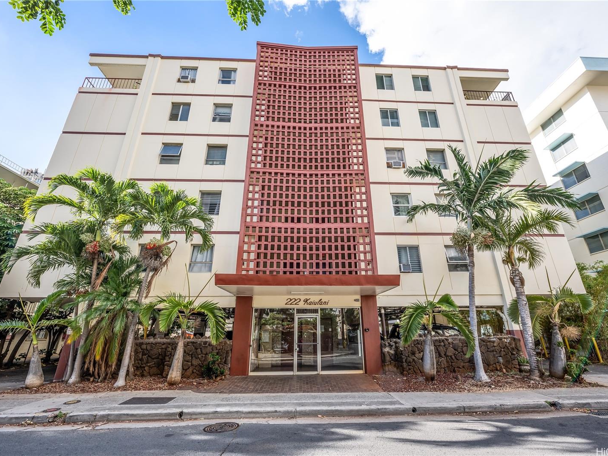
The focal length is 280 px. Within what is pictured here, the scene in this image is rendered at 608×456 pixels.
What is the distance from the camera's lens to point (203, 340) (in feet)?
34.5

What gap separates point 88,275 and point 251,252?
580 centimetres

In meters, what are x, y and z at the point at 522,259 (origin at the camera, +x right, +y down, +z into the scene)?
(8.03, 1.17, 9.92)

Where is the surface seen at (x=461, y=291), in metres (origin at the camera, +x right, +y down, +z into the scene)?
(7.20, 2.88, 12.52)

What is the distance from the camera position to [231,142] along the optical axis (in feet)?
49.8

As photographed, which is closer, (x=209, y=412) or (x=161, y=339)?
(x=209, y=412)

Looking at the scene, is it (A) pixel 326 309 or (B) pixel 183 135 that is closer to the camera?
(A) pixel 326 309

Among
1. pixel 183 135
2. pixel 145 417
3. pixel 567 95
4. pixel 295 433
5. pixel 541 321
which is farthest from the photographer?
pixel 567 95

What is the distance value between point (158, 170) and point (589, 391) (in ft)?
61.0

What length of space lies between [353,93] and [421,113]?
443 centimetres

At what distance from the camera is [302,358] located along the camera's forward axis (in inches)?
451

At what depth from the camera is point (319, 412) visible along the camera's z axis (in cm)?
648

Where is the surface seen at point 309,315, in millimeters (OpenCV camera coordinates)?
(281, 3670, 11806)

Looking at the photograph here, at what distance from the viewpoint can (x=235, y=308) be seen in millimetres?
11746

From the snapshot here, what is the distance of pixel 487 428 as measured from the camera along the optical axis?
5.39m

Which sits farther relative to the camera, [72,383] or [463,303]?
[463,303]

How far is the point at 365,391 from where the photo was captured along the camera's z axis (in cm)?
836

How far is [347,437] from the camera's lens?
5128 millimetres

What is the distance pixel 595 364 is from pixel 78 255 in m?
22.5

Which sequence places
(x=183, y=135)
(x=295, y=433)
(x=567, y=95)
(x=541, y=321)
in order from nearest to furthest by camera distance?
(x=295, y=433), (x=541, y=321), (x=183, y=135), (x=567, y=95)

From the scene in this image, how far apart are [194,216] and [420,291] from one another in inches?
397

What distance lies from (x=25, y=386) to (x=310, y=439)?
10380mm

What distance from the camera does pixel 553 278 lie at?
41.7 feet
